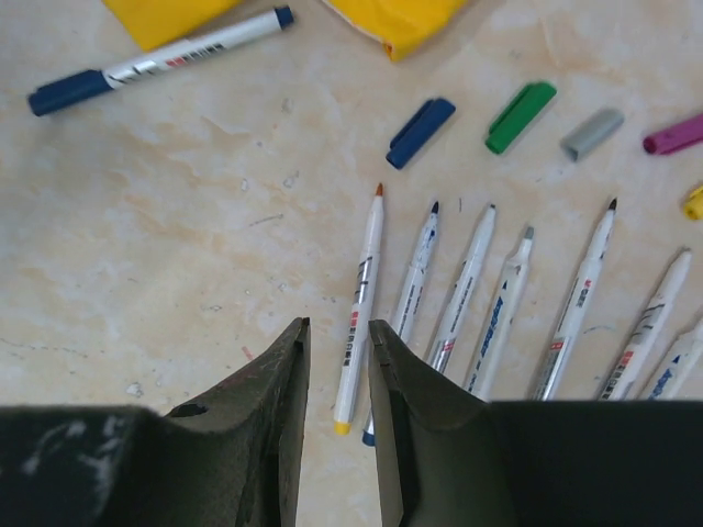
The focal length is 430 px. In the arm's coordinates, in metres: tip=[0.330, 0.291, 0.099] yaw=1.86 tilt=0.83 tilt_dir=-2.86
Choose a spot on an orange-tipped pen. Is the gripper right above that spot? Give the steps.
Orange-tipped pen: pixel (363, 296)
Where the gripper would land: (341, 298)
Offset right in the image ≈ 0.012 m
Offset up in the image ≈ 0.002 m
Image right, in the arm's axes = (cos(yaw), sin(yaw)) = (cos(1.86), sin(1.86)) = (-0.285, 0.958)
Image up, in the arm's axes = (-sin(yaw), cos(yaw)) = (-0.958, -0.285)
Move = offset right × image right + offset up × image up = 0.012 × (-0.285, 0.958) + 0.002 × (-0.958, -0.285) = (-0.005, 0.011) m
Goal = tip + move = (0.330, 0.291) + (-0.005, 0.011) = (0.325, 0.302) m
Length of the move = √((-0.005)² + 0.011²) = 0.012 m
Lined up (within 0.02 m)? 0.012 < 0.02, so yes
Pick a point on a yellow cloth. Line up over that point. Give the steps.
Yellow cloth: pixel (401, 22)
Where the gripper would land: (341, 298)
Offset right in the image ≈ 0.028 m
Offset up in the image ≈ 0.133 m
Image right, in the arm's axes = (cos(yaw), sin(yaw)) = (cos(1.86), sin(1.86)) = (-0.285, 0.958)
Image up, in the arm's axes = (-sin(yaw), cos(yaw)) = (-0.958, -0.285)
Move = offset right × image right + offset up × image up = 0.028 × (-0.285, 0.958) + 0.133 × (-0.958, -0.285) = (-0.135, -0.011) m
Goal = tip + move = (0.330, 0.291) + (-0.135, -0.011) = (0.195, 0.280) m
Length of the move = √((-0.135)² + (-0.011)²) = 0.135 m
Lined up to begin with (within 0.02 m)? 0.135 ≥ 0.02, so no
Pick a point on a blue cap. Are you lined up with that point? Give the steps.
Blue cap: pixel (421, 133)
Where the gripper would land: (341, 298)
Offset right in the image ≈ 0.040 m
Offset up in the image ≈ 0.085 m
Image right, in the arm's axes = (cos(yaw), sin(yaw)) = (cos(1.86), sin(1.86)) = (-0.285, 0.958)
Image up, in the arm's axes = (-sin(yaw), cos(yaw)) = (-0.958, -0.285)
Move = offset right × image right + offset up × image up = 0.040 × (-0.285, 0.958) + 0.085 × (-0.958, -0.285) = (-0.093, 0.014) m
Goal = tip + move = (0.330, 0.291) + (-0.093, 0.014) = (0.237, 0.305) m
Length of the move = √((-0.093)² + 0.014²) = 0.094 m
Lined up (within 0.02 m)? 0.094 ≥ 0.02, so no
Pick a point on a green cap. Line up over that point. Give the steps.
Green cap: pixel (521, 116)
Where the gripper would land: (341, 298)
Offset right in the image ≈ 0.092 m
Offset up in the image ≈ 0.094 m
Image right, in the arm's axes = (cos(yaw), sin(yaw)) = (cos(1.86), sin(1.86)) = (-0.285, 0.958)
Image up, in the arm's axes = (-sin(yaw), cos(yaw)) = (-0.958, -0.285)
Move = offset right × image right + offset up × image up = 0.092 × (-0.285, 0.958) + 0.094 × (-0.958, -0.285) = (-0.116, 0.061) m
Goal = tip + move = (0.330, 0.291) + (-0.116, 0.061) = (0.214, 0.352) m
Length of the move = √((-0.116)² + 0.061²) = 0.131 m
Lined up to begin with (within 0.02 m)? 0.131 ≥ 0.02, so no
